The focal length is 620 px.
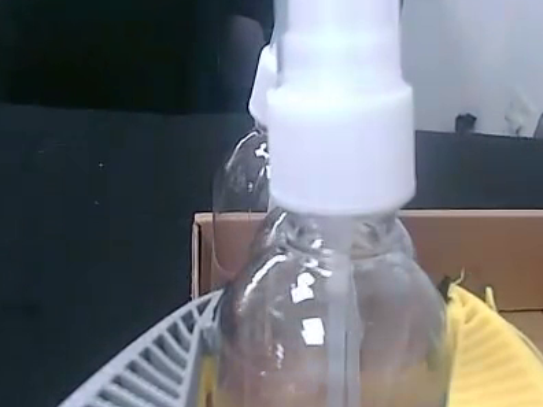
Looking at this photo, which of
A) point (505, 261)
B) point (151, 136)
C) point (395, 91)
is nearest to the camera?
point (395, 91)

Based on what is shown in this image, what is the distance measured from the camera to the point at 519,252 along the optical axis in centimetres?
25.0

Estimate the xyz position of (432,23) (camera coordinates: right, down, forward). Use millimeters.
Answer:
(402, -449, 1527)

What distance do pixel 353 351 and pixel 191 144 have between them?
31.1 centimetres

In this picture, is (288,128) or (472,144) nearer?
(288,128)

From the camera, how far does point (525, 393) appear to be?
0.09 meters

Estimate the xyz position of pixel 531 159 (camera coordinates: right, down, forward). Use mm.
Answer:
(179, -30, 420)

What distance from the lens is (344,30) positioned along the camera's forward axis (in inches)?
3.48

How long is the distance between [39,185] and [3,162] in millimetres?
32

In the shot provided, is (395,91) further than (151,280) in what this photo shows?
No

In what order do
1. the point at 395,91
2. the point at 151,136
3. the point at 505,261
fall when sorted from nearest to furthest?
1. the point at 395,91
2. the point at 505,261
3. the point at 151,136

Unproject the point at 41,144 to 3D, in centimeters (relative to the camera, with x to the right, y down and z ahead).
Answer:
(-13.6, -3.5, 38.0)

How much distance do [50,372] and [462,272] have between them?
0.17 metres

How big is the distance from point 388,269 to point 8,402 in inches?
7.06

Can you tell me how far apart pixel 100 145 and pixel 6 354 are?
0.544 ft

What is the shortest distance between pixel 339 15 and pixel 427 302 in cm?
5.0

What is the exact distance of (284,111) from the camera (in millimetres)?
95

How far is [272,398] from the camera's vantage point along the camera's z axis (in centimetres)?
10.1

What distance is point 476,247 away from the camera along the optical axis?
0.806 ft

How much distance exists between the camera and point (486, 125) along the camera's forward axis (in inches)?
60.46

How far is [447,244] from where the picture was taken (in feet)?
0.80

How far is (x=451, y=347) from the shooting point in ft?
0.35
